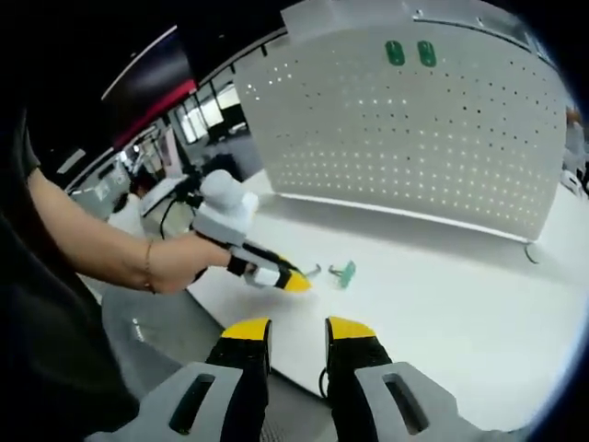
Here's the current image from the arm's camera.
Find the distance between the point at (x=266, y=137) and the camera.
17.4 inches
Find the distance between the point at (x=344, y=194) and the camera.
17.0 inches
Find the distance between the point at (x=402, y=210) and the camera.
14.4 inches
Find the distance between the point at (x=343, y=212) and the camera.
17.0 inches
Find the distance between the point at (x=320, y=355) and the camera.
8.4 inches
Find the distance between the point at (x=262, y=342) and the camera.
3.0 inches
